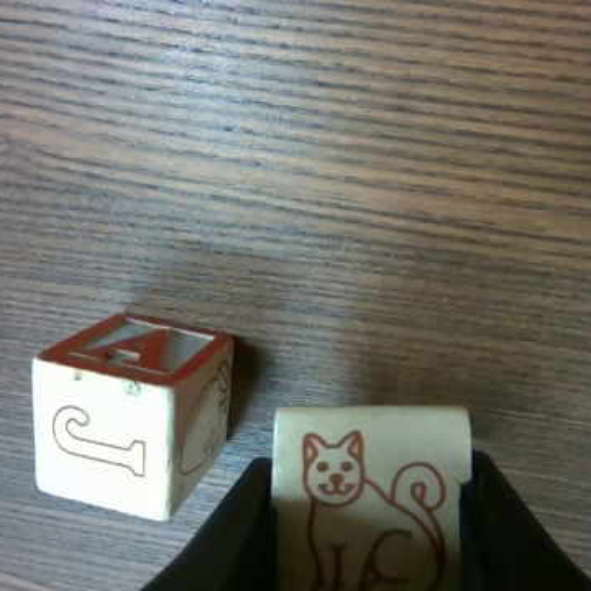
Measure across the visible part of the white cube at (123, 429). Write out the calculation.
Physical size ~ 4.1 cm
Opposite edges: (109, 507), (145, 317)
Size in pixels = sqrt((145 - 109)**2 + (507 - 317)**2) = 193 px
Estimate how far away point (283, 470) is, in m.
0.08
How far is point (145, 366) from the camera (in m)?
0.10
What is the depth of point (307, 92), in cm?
10.8
